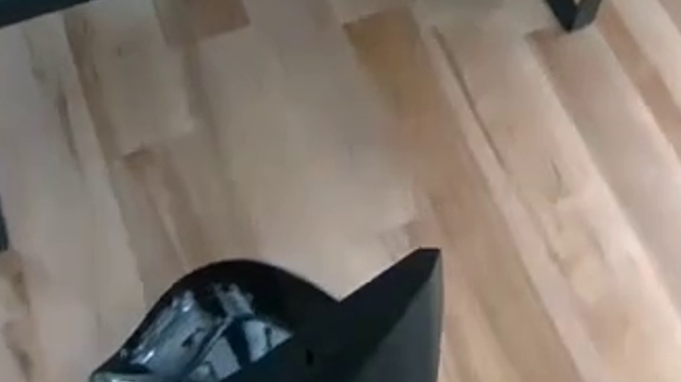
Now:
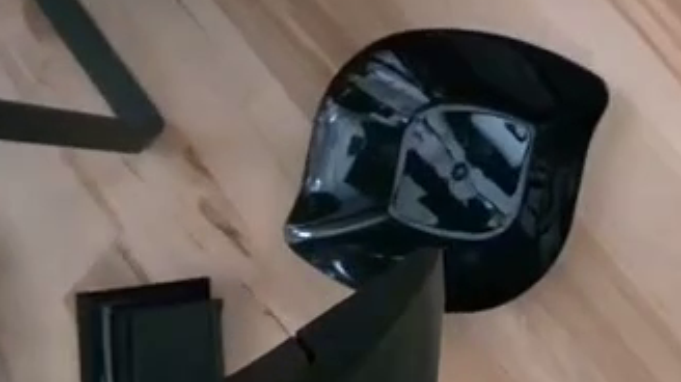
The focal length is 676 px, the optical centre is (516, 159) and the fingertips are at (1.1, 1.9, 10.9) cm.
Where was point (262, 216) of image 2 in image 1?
[64, 354]
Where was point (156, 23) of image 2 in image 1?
[41, 162]
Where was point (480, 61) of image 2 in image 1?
[296, 303]
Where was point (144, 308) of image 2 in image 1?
out of view
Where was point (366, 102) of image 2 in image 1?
[217, 307]
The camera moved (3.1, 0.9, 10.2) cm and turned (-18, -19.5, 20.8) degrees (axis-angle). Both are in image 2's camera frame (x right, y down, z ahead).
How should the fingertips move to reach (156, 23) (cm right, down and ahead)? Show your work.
In image 1: (41, 162)
Lens distortion: small
With the camera's turn undone = (41, 162) rotated by (18, 19.5, -20.8) degrees = (312, 73)
Parallax in x = 312 - 156 = 156 px
Pixels from centre = 312 - 516 = -204 px
Depth = (focal length * move right - pixels from centre * move ahead) / parallax = (676 * 3.1 - (-204) * 10.2) / 156 = (2095.6 - (-2080.8)) / 156 = 4176.4 / 156 = 26.8 cm
Right of the camera = (x - centre x) * depth / focal length = (156 - 516) * 26.8 / 676 = -14.3 cm
Down from the camera = (y - centre y) * depth / focal length = (23 - 159) * 26.8 / 676 = -5.4 cm
From the fingertips = (right, down, depth) - fingertips = (-14.3, -5.4, 26.8) - (1.1, 1.9, 10.9) = (-15.4, -7.3, 15.9) cm
Would the fingertips close on that exact spot? no
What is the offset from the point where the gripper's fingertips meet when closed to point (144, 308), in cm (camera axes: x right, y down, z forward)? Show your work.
In image 1: out of view, so can't triangulate
Depth: about 25.2 cm
Right of the camera = (x - centre x) * depth / focal length = (144 - 516) * 25.2 / 676 = -13.9 cm
Down from the camera = (y - centre y) * depth / focal length = (308 - 159) * 25.2 / 676 = 5.6 cm
From the fingertips = (right, down, depth) - fingertips = (-13.9, 5.6, 25.2) - (1.1, 1.9, 10.9) = (-15.0, 3.7, 14.3) cm
Would the fingertips close on that exact spot? no
